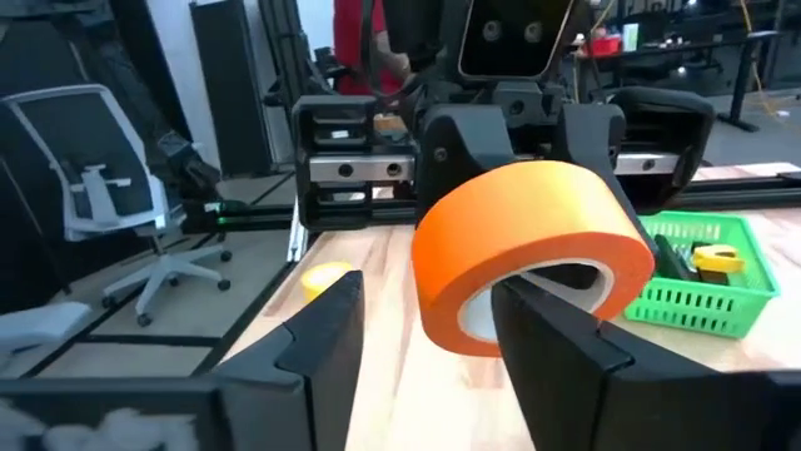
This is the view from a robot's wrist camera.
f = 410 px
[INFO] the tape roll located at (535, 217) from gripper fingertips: 32 mm
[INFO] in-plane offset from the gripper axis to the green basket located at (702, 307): right by 246 mm; down by 131 mm
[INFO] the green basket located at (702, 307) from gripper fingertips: 340 mm
